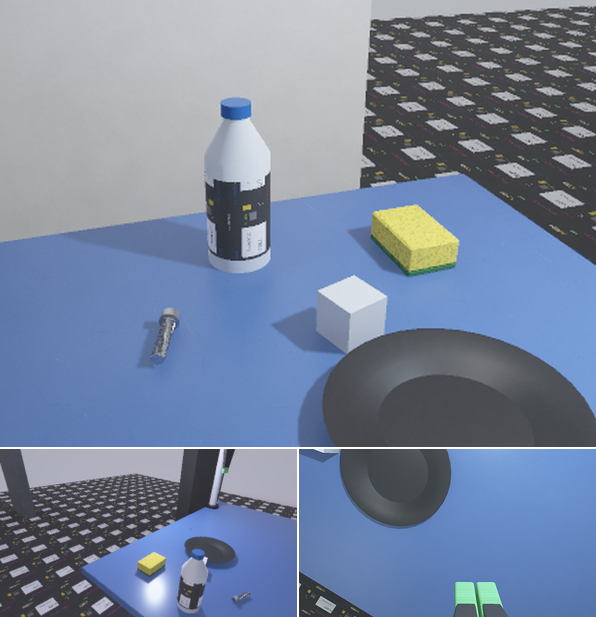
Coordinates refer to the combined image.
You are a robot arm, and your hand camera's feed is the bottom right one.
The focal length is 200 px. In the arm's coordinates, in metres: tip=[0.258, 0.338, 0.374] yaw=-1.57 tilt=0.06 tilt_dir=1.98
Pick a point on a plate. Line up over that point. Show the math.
Plate: at (397, 482)
Where the gripper would land: (468, 493)
Offset right in the picture ≈ -0.136 m
Offset up in the picture ≈ 0.021 m
Picture right, in the arm's axes = (cos(yaw), sin(yaw)) = (cos(-1.57), sin(-1.57)) = (0.001, -1.000)
Picture up, in the arm's axes = (-sin(yaw), cos(yaw)) = (1.000, 0.001)
Move = offset right × picture right + offset up × picture up = -0.136 × (0.001, -1.000) + 0.021 × (1.000, 0.001) = (0.021, 0.136) m
Target = tip + move = (0.258, 0.338) + (0.021, 0.136) = (0.279, 0.474) m
Length of the move = √(0.021² + 0.136²) = 0.138 m
Already lined up (within 0.02 m)? 0.138 ≥ 0.02, so no
